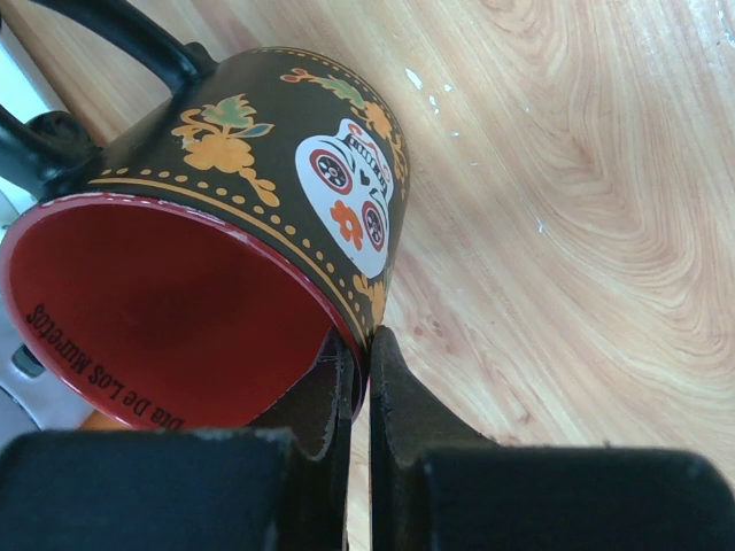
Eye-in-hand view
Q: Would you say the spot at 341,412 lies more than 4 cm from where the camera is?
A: Yes
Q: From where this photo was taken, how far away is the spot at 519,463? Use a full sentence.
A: Measured from the camera, the spot at 519,463 is 3.3 cm away.
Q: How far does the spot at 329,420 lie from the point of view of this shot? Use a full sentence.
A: The depth at the spot at 329,420 is 8.1 cm.
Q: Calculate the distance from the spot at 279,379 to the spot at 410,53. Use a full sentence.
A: A string stretched from the spot at 279,379 to the spot at 410,53 would measure 13.0 cm.
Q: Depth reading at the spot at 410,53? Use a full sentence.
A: The camera sees the spot at 410,53 at a depth of 18.8 cm.
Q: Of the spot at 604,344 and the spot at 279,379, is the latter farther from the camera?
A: No
